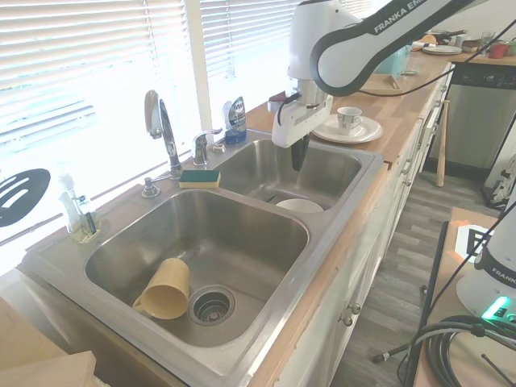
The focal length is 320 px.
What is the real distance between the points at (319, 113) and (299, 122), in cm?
9.1
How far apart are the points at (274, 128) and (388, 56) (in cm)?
23.8
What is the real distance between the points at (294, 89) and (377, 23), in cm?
20.4
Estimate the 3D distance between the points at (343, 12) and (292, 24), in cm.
9.1
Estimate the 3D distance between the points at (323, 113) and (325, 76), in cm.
23.2
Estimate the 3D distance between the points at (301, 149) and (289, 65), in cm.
18.3
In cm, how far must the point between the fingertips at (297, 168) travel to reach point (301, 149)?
5.9
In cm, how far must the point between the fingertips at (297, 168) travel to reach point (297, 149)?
6.0
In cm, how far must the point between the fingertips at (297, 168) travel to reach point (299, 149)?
6.3
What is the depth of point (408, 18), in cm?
43.1
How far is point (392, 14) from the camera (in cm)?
43.5
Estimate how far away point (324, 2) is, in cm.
53.8
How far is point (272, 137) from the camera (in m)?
0.637
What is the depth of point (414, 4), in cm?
42.1
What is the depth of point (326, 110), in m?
0.731
